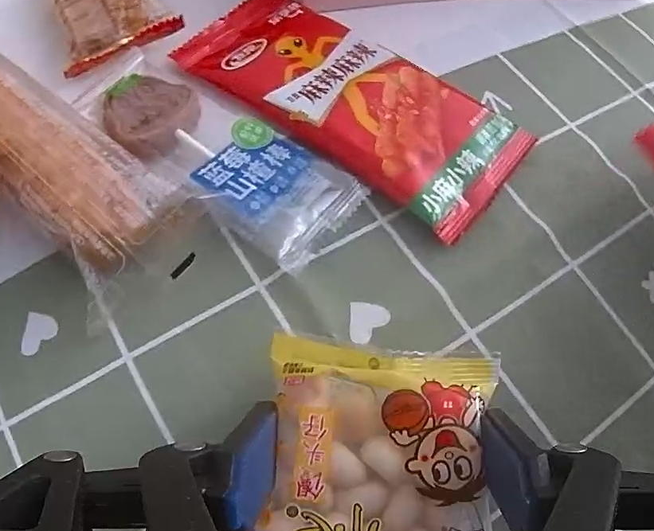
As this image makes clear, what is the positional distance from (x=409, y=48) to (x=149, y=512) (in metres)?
0.226

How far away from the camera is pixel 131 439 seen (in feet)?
0.545

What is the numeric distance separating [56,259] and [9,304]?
0.023m

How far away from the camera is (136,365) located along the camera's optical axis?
0.582 ft

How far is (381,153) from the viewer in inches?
8.16

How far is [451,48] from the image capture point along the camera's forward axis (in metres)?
0.253

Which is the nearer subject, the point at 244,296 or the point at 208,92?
the point at 244,296

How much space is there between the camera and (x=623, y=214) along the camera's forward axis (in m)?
0.213

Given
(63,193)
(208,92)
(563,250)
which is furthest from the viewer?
(208,92)

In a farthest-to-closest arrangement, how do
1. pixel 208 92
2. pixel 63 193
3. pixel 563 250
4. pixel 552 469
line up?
pixel 208 92 → pixel 563 250 → pixel 63 193 → pixel 552 469

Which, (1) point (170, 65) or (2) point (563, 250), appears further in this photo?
(1) point (170, 65)

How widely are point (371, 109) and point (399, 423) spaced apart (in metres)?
0.123

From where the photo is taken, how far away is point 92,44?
227mm

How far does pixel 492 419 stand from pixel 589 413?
0.227ft

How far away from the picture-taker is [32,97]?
0.623 ft

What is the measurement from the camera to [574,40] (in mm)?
264

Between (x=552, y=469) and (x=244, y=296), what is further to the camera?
(x=244, y=296)

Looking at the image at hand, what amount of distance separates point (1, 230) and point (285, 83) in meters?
0.122

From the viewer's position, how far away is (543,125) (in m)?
0.233

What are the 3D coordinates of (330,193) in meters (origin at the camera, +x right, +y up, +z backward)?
(0.001, 0.026, -0.209)

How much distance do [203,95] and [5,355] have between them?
126mm

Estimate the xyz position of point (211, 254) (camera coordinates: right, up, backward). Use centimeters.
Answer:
(-3.9, 0.4, -19.7)

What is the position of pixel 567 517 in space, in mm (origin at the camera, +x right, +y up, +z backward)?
(33, -35, -73)
